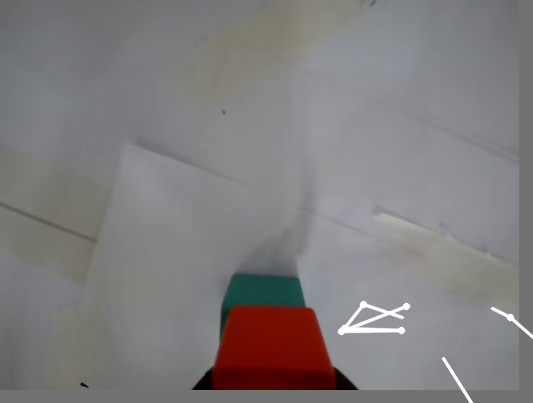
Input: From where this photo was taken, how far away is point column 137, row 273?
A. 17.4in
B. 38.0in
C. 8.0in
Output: C. 8.0in
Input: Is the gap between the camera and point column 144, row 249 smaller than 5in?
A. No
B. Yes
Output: A. No
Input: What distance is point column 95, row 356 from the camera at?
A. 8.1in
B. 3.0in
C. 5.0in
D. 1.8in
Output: A. 8.1in
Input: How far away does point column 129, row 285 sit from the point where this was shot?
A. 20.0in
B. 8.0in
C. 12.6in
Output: B. 8.0in
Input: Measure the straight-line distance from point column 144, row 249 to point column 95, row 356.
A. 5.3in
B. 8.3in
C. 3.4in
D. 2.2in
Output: C. 3.4in
